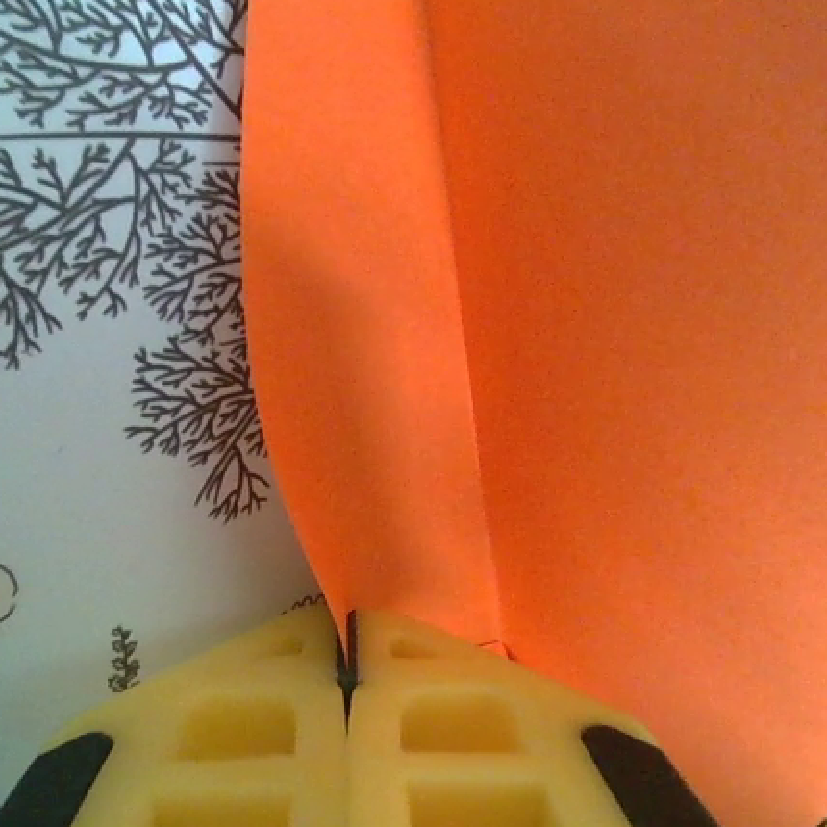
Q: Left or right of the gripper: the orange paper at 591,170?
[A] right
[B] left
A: [A]
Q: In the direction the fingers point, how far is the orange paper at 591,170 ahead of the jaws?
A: 14 mm
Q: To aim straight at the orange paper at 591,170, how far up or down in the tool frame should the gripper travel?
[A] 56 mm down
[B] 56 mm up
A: [B]
